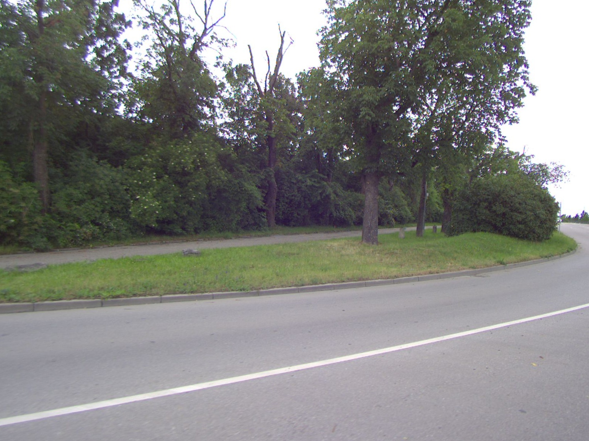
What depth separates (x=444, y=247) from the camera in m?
14.6

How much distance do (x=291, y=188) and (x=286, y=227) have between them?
366 cm

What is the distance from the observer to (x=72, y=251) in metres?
12.4

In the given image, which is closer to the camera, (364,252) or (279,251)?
(279,251)

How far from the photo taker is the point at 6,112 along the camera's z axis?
13486 mm

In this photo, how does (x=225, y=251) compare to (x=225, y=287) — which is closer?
(x=225, y=287)

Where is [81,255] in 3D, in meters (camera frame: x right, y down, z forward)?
(-6.44, 1.01, 11.45)

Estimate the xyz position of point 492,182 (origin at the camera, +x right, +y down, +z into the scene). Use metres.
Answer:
(11.18, -2.05, 21.14)

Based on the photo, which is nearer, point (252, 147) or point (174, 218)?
point (174, 218)

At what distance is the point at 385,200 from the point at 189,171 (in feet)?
85.0

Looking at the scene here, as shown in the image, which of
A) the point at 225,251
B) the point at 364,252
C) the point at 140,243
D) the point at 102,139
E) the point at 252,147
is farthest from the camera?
the point at 252,147

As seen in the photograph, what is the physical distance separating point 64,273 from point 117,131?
14.0 meters

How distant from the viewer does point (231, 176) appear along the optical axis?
21.0 metres

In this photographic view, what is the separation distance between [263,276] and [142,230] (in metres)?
10.6

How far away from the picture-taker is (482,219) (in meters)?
21.7

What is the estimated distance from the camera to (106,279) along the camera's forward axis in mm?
7738

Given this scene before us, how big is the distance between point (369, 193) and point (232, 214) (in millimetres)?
7742

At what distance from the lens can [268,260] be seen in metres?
10.8

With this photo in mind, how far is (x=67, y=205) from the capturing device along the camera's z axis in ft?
49.0

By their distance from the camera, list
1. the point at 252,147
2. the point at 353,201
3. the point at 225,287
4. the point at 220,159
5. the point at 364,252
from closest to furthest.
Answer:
the point at 225,287 < the point at 364,252 < the point at 220,159 < the point at 252,147 < the point at 353,201

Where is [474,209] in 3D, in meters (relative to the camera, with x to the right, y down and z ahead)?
(10.16, -0.58, 21.19)

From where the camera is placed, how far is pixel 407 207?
4253cm

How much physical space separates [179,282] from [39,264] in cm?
341
